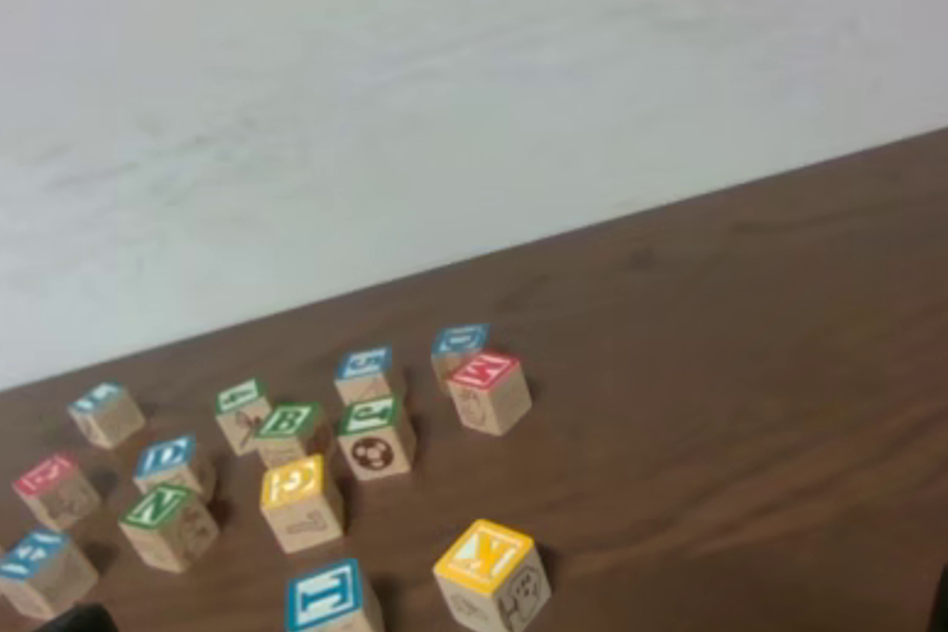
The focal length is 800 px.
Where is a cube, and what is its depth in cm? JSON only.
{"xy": [491, 571], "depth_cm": 29.4}
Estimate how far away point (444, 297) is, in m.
0.572
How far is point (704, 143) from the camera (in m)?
0.593
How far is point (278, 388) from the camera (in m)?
0.527
